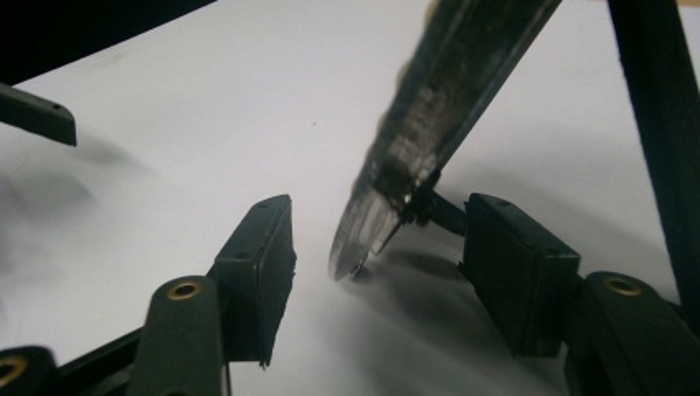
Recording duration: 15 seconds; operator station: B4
I'd like the distance from the camera to the thin black strut located at (x=436, y=212). Answer in centimeters. Format: JSON
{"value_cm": 15.4}

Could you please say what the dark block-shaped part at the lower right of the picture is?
A black gripper finger

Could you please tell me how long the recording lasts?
The recording lasts 15 seconds.

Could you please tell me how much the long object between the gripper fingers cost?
I'm afraid the photo can't tell me what it cost.

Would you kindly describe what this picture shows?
A long, dark object with a rounded end slants down between two black gripper fingers, above a pale surface with soft shadows.

